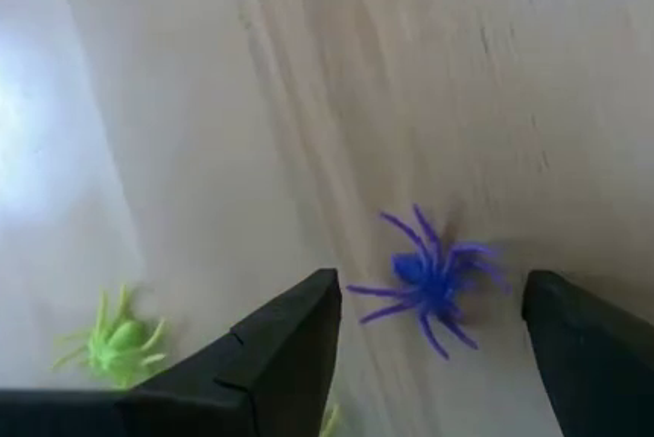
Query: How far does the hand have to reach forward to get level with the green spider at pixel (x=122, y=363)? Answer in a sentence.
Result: Looking down the gripper's axis, the fingertips are behind the green spider at pixel (x=122, y=363) by 1.4 cm.
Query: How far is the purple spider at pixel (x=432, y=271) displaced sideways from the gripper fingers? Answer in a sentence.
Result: Compared with the fingertips, the purple spider at pixel (x=432, y=271) sits off to the side by 0.2 cm left.
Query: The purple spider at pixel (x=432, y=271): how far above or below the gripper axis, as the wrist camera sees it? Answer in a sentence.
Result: The vertical component of the purple spider at pixel (x=432, y=271)'s offset from the gripper axis, in the wrist image, is 0.5 cm up.
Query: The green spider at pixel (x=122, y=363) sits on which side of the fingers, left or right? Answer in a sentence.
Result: Compared with the jaws, the green spider at pixel (x=122, y=363) is off to the left.
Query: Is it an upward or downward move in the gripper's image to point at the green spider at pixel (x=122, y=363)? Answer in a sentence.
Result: To aim directly at the green spider at pixel (x=122, y=363), the end effector must shift, in its own camera frame, down.
